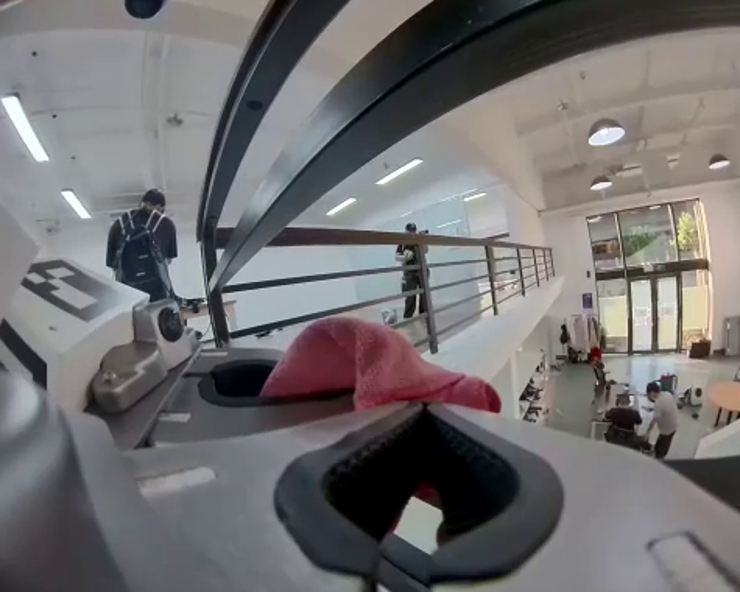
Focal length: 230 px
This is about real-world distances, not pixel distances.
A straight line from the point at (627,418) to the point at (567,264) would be 460.6 centimeters long.
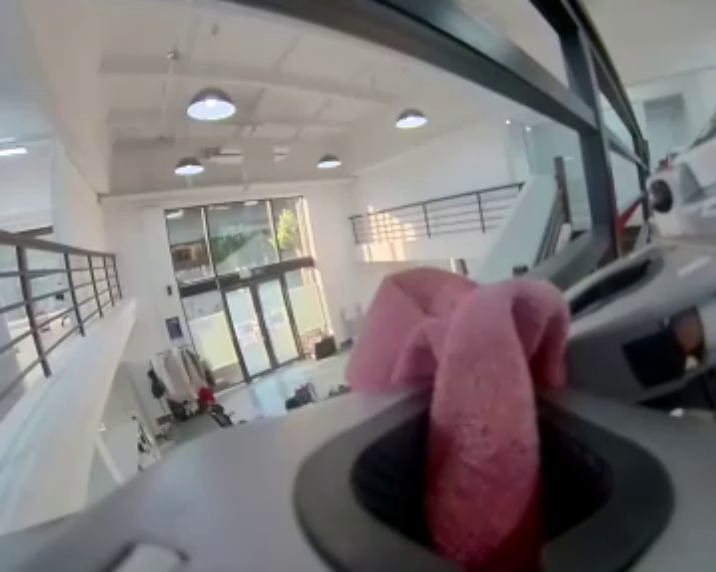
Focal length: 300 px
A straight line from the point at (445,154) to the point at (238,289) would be 566.9 centimeters long.
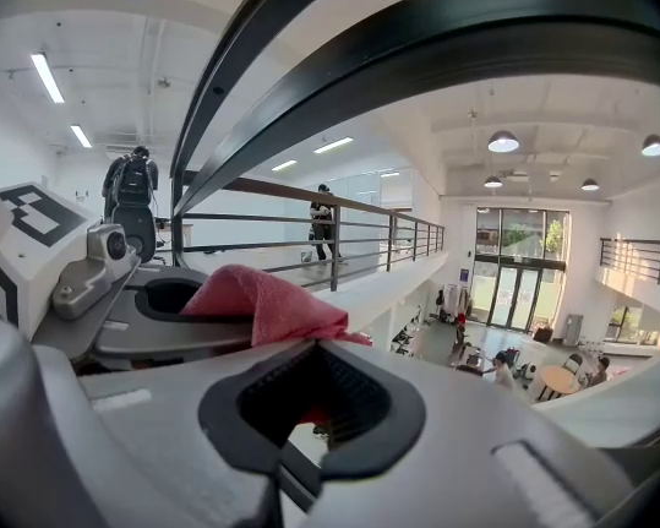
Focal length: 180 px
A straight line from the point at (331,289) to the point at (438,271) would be 617.2 centimeters long.
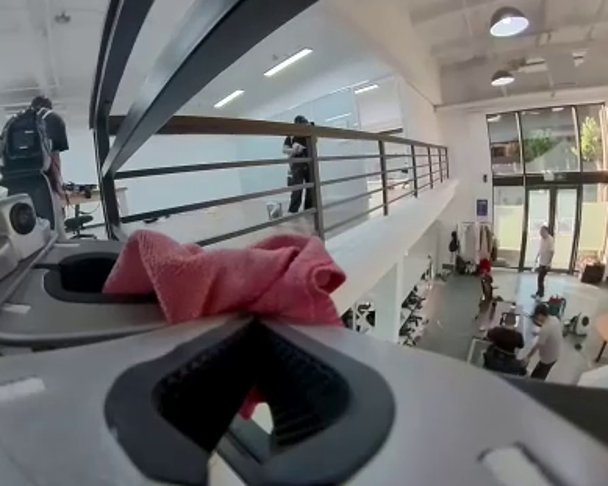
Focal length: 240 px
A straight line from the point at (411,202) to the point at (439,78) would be 463.7 centimeters long.
